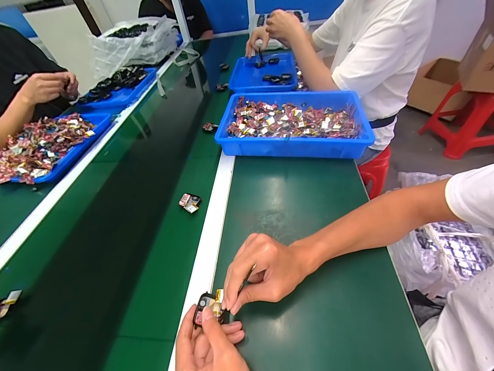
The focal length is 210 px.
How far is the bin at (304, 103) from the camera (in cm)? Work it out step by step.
Edges: (216, 131), (375, 136)
True span ≈ 44.5 cm
Span in pixels = √((375 - 216)² + (136 - 131)²) = 159 px
Depth = focal length × true span / span in pixels = 210 × 44.5 / 159 = 58.8 cm
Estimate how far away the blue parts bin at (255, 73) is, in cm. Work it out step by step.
Edges: (228, 82), (297, 78)
True span ≈ 28.6 cm
Span in pixels = √((297 - 228)² + (82 - 78)²) = 69 px
Depth = focal length × true span / span in pixels = 210 × 28.6 / 69 = 87.0 cm
